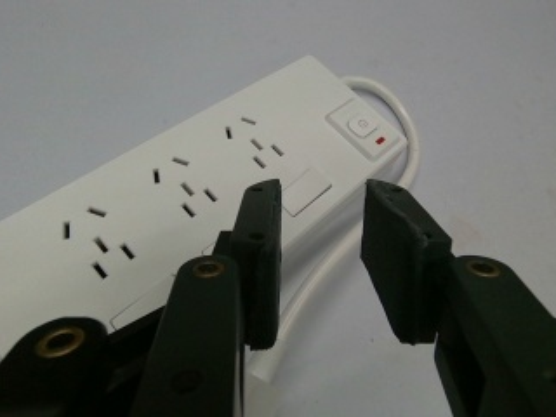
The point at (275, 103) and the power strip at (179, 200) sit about 79 mm from each other.
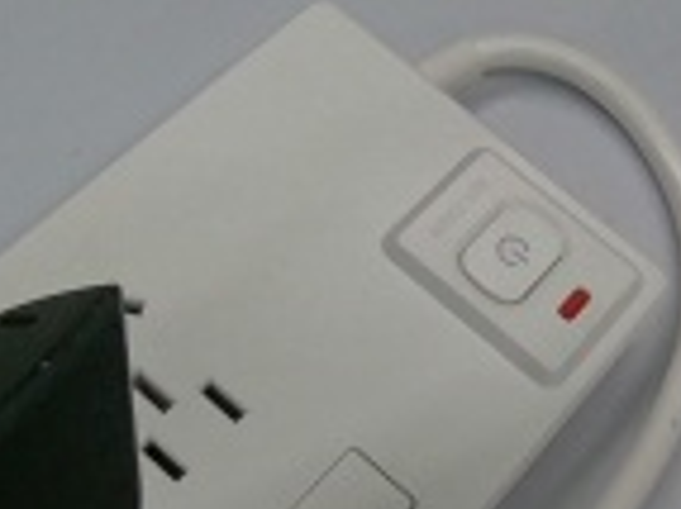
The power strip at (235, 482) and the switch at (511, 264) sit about 57 mm from each other.
